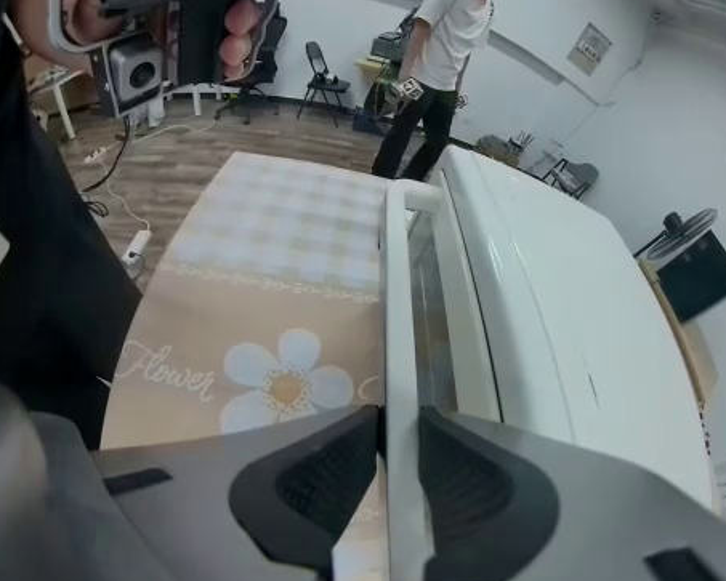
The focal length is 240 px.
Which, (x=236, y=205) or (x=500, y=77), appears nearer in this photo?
(x=236, y=205)

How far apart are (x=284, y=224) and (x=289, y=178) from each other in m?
0.157

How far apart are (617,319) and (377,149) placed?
2569 mm

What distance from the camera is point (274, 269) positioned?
0.411m

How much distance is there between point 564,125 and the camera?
2202 mm

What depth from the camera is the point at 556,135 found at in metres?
2.348

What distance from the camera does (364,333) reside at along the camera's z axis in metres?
0.380

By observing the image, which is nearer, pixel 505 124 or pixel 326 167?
pixel 326 167

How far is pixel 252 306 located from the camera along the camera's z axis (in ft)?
1.214

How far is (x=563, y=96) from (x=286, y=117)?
3.376 m

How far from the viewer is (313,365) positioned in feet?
1.117

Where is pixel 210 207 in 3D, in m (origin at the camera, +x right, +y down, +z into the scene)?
(-0.315, -0.167, 0.456)

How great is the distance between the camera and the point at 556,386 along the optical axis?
8.2cm

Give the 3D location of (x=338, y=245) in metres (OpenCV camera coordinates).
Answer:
(-0.047, -0.086, 0.464)

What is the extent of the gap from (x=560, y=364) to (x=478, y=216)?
10.0cm

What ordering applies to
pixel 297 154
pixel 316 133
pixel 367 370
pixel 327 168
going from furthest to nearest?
pixel 316 133, pixel 297 154, pixel 327 168, pixel 367 370

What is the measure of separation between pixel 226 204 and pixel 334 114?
2771mm

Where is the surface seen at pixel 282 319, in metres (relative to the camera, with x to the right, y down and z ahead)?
(-0.123, 0.044, 0.369)

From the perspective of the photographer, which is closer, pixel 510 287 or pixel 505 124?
pixel 510 287

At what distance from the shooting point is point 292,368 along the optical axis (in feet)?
1.092

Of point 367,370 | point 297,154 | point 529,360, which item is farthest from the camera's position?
point 297,154

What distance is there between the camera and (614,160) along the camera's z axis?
1.733 meters

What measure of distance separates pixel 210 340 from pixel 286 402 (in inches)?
5.59
